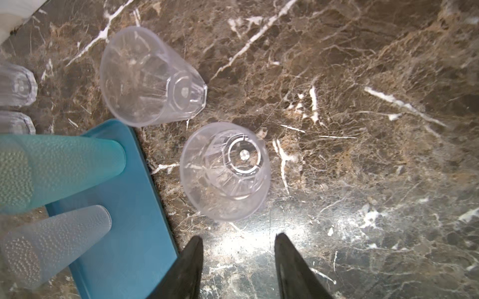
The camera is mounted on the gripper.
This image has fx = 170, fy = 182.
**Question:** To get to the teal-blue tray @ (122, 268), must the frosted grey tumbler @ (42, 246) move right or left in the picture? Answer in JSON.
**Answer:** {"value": "right"}

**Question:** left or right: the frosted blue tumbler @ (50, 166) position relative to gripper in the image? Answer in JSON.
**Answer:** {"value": "left"}

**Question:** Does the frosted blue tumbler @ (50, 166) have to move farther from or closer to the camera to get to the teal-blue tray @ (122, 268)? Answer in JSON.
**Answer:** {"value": "farther"}

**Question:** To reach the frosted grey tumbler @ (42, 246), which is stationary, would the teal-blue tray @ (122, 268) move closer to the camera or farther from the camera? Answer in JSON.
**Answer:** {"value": "closer"}

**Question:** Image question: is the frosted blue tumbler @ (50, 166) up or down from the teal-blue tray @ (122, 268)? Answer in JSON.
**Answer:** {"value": "up"}

